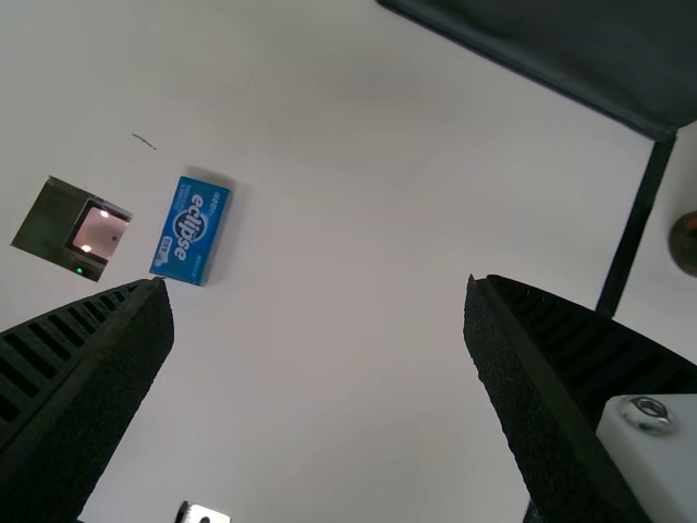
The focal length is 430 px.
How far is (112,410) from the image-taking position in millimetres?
82

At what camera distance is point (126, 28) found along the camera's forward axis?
35.1 cm

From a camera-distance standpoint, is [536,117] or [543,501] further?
[536,117]

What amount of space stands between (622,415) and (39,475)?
0.276ft

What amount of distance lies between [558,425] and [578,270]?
351mm

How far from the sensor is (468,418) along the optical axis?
1.153ft

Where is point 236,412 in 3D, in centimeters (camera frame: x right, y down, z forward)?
(-8.8, 11.8, 33.4)

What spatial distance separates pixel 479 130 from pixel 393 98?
8.0 centimetres

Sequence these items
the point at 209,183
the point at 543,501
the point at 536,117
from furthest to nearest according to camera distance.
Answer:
the point at 536,117 > the point at 209,183 > the point at 543,501

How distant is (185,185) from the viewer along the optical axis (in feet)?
1.061

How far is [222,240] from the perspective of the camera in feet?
1.130

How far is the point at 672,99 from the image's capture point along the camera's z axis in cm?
35.0

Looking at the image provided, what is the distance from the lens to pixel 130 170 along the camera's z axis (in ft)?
1.122

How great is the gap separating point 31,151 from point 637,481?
16.51 inches

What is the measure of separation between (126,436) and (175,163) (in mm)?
216

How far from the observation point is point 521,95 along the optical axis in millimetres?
381

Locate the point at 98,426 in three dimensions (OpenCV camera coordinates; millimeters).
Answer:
(-45, 30, 76)

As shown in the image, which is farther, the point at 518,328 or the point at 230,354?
the point at 230,354

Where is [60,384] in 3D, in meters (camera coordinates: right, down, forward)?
(-0.049, 0.021, 0.072)

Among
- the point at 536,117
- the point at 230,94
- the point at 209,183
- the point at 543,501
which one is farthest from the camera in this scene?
the point at 536,117

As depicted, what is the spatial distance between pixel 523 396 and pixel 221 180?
31.6 cm

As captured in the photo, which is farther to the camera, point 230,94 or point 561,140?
point 561,140

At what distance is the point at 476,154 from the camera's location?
37.2 cm
